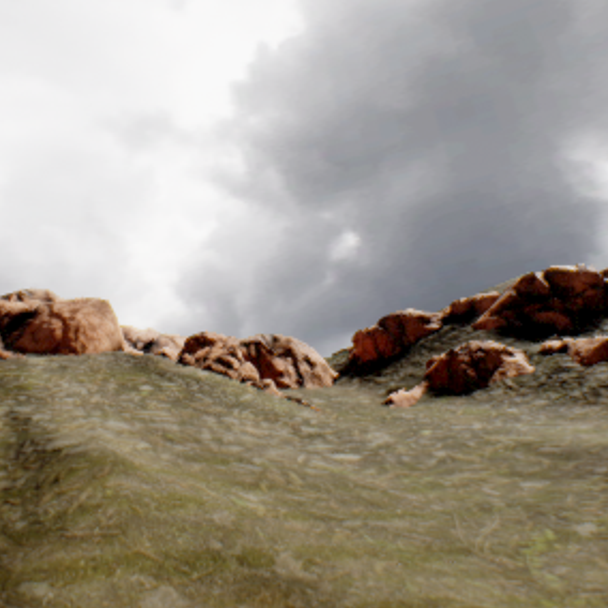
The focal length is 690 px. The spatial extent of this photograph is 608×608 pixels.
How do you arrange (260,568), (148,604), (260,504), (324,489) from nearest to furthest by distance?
(148,604), (260,568), (260,504), (324,489)

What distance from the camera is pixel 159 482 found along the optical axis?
22111 millimetres

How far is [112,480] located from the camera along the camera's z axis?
843 inches

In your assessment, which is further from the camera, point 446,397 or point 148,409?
point 446,397

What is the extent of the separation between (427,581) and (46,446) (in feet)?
50.4

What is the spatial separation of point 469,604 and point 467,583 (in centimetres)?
150

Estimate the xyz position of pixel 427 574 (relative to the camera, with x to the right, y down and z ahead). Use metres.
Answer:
(2.67, 6.02, 18.17)

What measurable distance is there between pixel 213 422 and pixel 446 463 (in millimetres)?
10891

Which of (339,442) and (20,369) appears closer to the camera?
(339,442)

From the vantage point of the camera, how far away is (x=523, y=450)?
31669 millimetres

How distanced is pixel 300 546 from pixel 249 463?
9073 millimetres

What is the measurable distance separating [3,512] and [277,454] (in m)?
12.3

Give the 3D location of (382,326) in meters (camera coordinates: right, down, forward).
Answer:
(6.45, 1.43, 63.42)

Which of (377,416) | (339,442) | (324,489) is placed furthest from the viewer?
(377,416)

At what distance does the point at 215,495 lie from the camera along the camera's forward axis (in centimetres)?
2225

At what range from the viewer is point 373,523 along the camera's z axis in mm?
21988

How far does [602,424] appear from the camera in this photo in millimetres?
35101

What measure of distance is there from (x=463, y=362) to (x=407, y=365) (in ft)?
28.5

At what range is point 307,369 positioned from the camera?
57.8m

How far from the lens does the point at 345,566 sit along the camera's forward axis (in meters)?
18.0

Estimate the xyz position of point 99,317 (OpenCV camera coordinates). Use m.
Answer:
(-16.78, 0.96, 55.37)

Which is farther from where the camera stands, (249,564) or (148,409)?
(148,409)

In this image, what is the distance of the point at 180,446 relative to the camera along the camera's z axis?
28973mm
